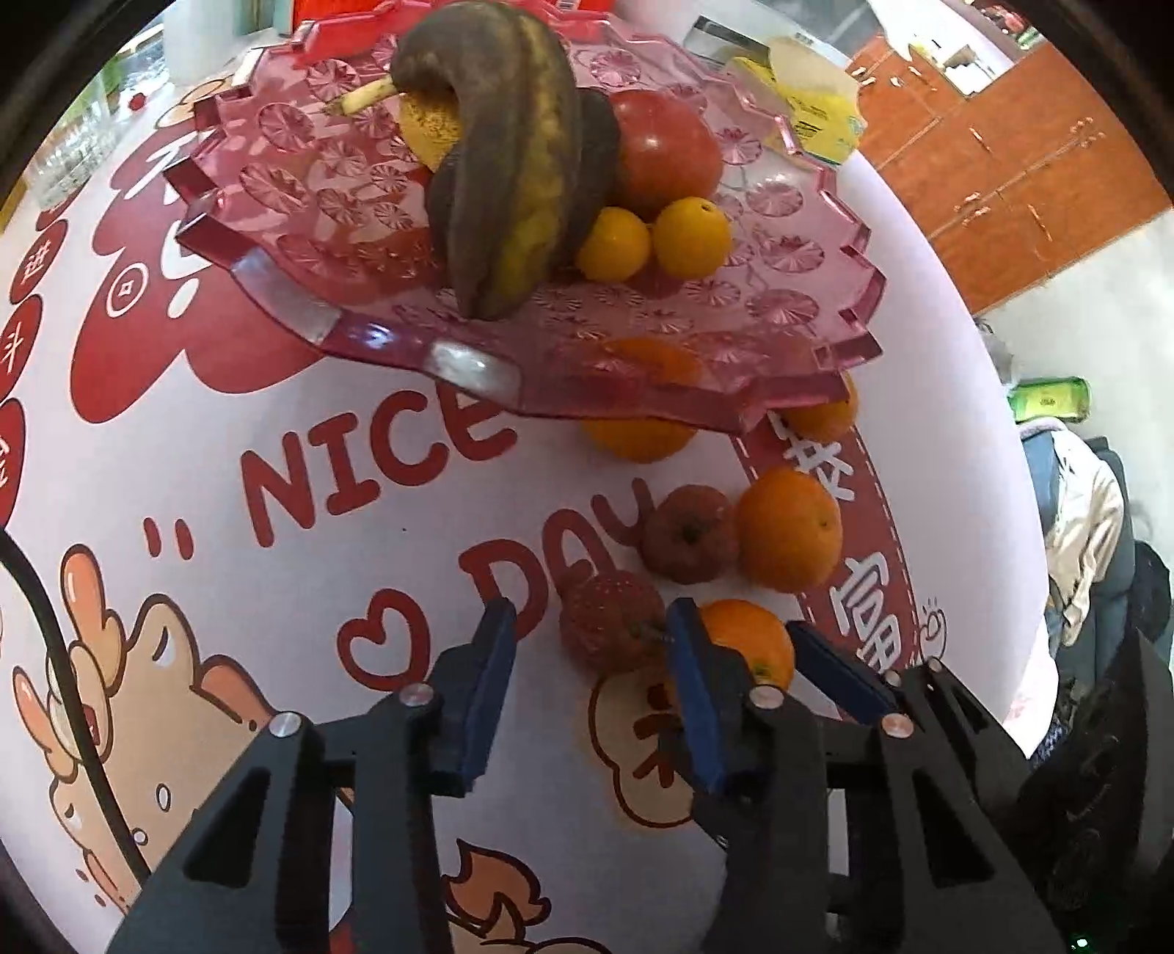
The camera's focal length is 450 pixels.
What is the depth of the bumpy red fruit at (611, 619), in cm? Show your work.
Real span ~ 3.0 cm
Opposite edges: (611, 572), (611, 674)
Apparent span = 674 - 572 = 102 px
Depth = focal length * real span / apparent span = 450 * 3.0 / 102 = 13.2 cm
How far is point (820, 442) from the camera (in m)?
0.187
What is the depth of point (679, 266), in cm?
15.5
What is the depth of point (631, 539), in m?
0.155
